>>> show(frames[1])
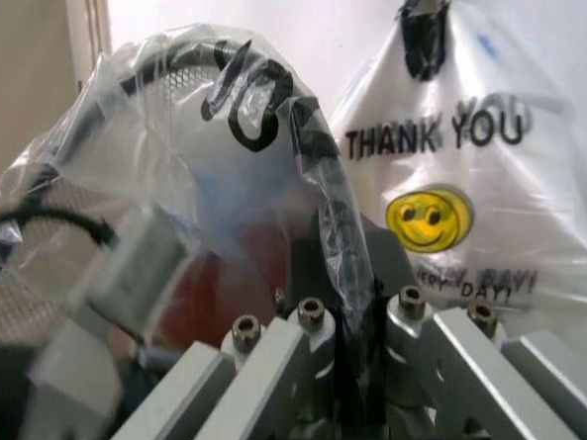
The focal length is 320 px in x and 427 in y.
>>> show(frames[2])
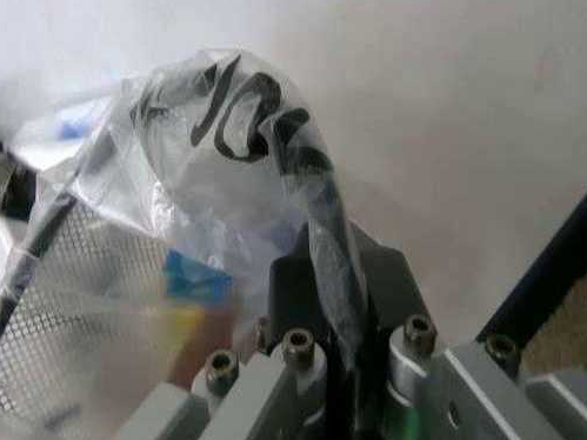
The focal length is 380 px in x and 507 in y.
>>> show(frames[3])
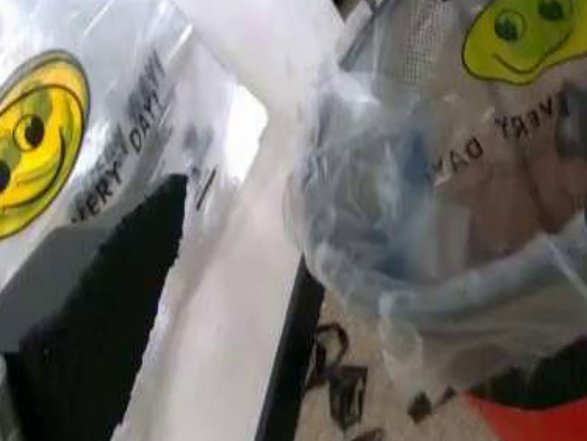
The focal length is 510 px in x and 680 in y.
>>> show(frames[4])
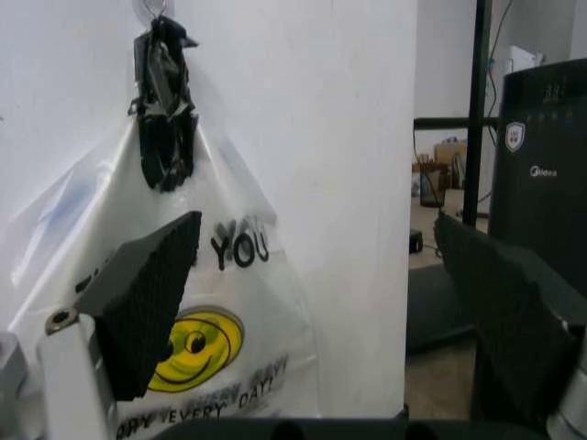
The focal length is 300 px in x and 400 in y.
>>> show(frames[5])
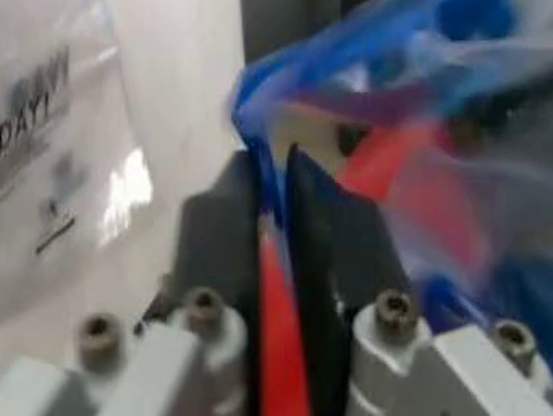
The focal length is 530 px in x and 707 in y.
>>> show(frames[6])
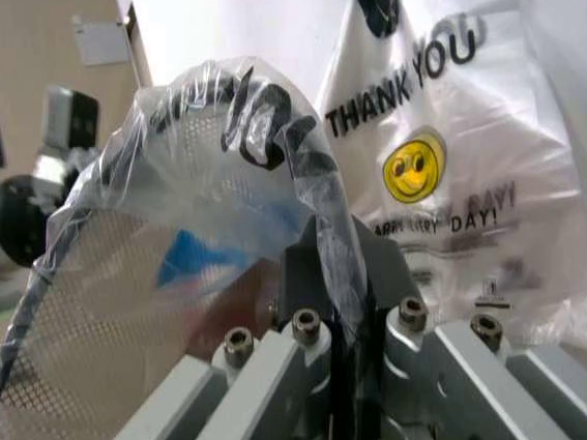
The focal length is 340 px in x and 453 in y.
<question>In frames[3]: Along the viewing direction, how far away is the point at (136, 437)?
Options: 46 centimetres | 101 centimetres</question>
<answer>46 centimetres</answer>
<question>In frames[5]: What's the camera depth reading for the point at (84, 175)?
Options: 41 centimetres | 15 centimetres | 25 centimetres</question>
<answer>41 centimetres</answer>
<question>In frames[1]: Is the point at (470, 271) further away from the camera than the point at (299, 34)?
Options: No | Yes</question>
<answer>No</answer>
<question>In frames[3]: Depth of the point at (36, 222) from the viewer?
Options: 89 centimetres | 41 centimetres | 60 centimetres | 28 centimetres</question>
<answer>41 centimetres</answer>
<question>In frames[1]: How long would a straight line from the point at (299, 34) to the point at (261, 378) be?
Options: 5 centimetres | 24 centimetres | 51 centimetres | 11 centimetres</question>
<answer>51 centimetres</answer>
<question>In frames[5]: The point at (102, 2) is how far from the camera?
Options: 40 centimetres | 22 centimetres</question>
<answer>40 centimetres</answer>
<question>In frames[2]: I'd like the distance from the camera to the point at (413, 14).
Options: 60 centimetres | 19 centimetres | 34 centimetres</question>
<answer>34 centimetres</answer>
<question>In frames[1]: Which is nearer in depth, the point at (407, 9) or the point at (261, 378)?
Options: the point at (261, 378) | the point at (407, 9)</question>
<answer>the point at (261, 378)</answer>
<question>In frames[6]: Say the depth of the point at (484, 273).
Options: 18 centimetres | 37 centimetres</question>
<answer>37 centimetres</answer>
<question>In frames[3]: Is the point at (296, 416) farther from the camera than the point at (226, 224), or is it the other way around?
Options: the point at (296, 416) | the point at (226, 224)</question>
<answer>the point at (296, 416)</answer>
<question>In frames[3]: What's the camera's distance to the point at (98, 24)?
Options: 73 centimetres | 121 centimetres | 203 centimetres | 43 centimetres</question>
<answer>43 centimetres</answer>
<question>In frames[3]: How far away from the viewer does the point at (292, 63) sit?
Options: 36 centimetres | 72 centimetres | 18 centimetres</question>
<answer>72 centimetres</answer>
